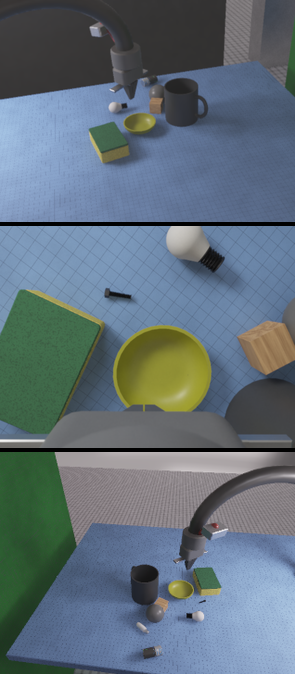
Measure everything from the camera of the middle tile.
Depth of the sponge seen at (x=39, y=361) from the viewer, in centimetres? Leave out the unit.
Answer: 23.1
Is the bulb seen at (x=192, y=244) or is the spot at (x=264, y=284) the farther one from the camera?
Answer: spot at (x=264, y=284)
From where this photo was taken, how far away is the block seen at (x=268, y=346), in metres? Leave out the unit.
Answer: 0.242
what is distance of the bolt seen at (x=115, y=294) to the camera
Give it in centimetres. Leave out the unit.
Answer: 25.8
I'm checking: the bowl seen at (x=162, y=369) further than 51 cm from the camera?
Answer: nope
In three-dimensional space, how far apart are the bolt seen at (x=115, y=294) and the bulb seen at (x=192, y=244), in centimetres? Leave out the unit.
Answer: 8.0
